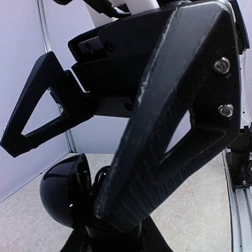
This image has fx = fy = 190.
### What is the depth value of the charging case @ (60, 190)? No need to be exact.
61 millimeters

### How much distance separates the camera from the spot at pixel (249, 130)? No need to be exact.
420 millimeters

### Report the depth value at the spot at pixel (23, 51). No need to be exact.
705 millimeters

### Give the depth of the spot at pixel (225, 217) relative to the camera. No need to be exact.
339 millimeters

### How far away does the spot at pixel (98, 152) sit from the point where this was shot? No need to be exact.
939 millimeters

### What depth does the camera see the spot at pixel (222, 62) at? No need to be exact.
56 millimeters

